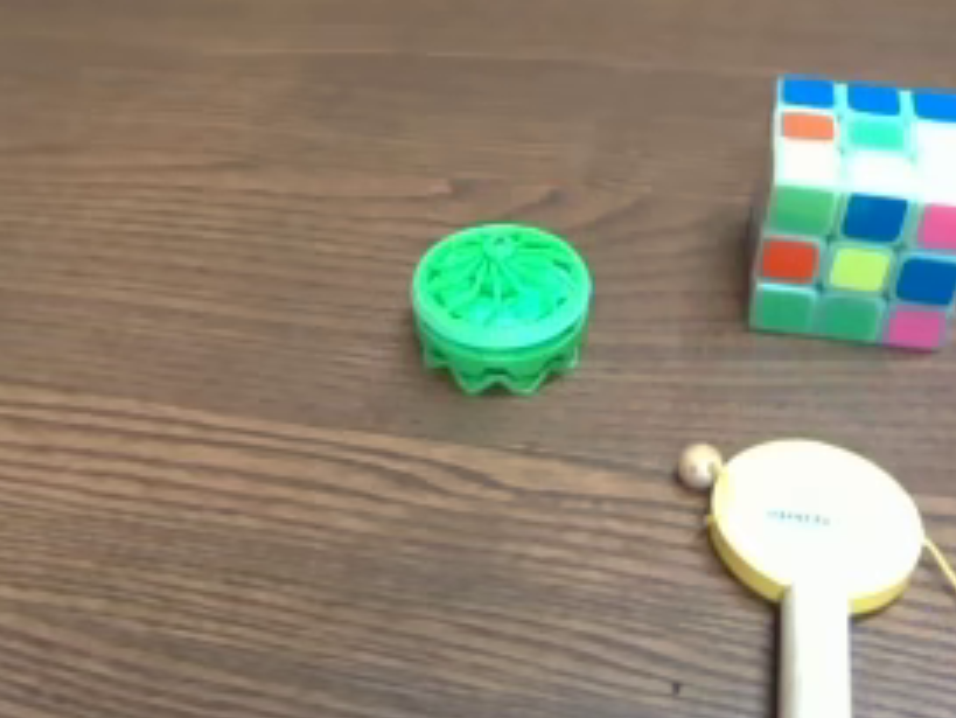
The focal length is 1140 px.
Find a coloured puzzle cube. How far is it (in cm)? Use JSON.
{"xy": [873, 194], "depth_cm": 30.5}
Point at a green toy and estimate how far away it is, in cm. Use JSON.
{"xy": [502, 281], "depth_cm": 33.2}
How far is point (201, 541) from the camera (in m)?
0.29
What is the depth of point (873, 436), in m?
0.31
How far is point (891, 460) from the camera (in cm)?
30.5
